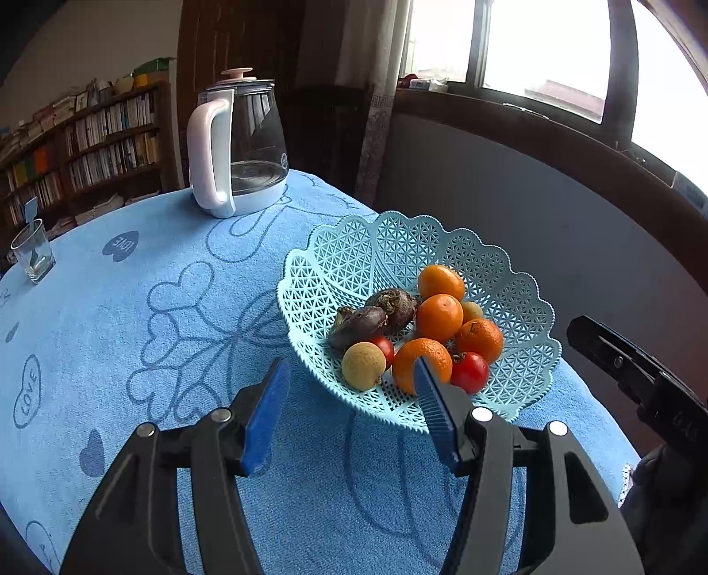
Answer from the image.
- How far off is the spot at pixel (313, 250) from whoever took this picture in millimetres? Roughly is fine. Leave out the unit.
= 219
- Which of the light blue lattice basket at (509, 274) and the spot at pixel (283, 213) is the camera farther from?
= spot at pixel (283, 213)
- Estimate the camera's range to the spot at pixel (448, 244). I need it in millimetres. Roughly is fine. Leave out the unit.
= 264
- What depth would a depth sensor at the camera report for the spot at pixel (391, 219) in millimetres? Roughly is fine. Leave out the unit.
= 262
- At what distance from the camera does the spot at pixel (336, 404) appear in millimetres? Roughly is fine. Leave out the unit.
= 170
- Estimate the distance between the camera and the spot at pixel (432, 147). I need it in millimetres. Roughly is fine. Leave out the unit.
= 829
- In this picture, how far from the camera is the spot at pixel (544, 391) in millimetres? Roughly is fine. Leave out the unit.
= 123
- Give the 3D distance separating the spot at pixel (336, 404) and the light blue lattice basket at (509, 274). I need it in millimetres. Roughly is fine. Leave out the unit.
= 194
